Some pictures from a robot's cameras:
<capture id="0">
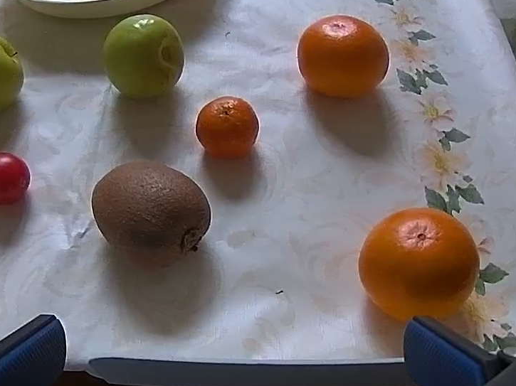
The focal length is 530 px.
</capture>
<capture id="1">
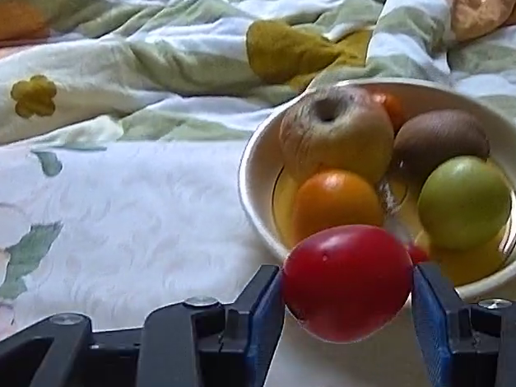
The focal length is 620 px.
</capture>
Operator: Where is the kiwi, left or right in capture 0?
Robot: left
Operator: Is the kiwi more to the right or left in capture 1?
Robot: right
